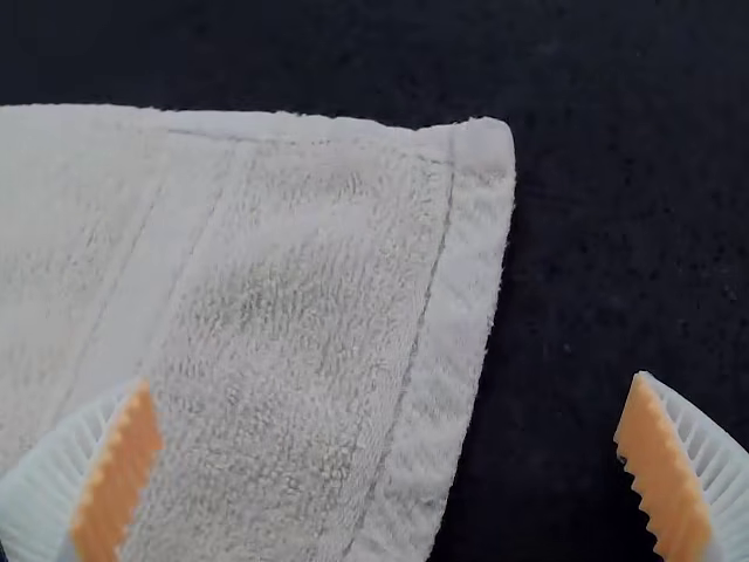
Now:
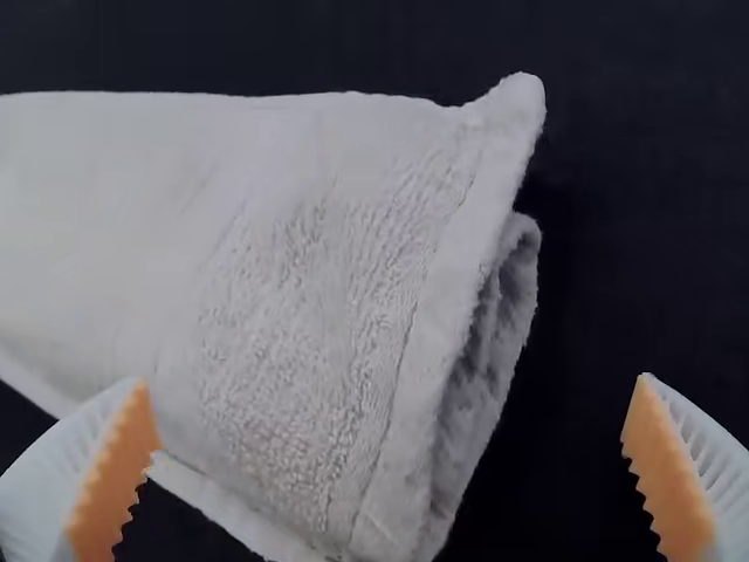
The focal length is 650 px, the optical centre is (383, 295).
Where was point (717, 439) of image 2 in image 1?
on the gripper
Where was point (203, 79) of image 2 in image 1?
out of view
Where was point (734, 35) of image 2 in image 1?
out of view
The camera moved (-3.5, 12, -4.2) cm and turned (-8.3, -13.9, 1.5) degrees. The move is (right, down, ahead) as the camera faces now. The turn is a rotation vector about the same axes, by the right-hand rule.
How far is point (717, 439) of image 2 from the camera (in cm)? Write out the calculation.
In image 1: it moves with the camera, so can't triangulate
Estimated depth ≈ 9.4 cm
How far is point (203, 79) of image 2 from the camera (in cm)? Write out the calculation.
In image 1: out of view, so can't triangulate
Estimated depth ≈ 20.9 cm
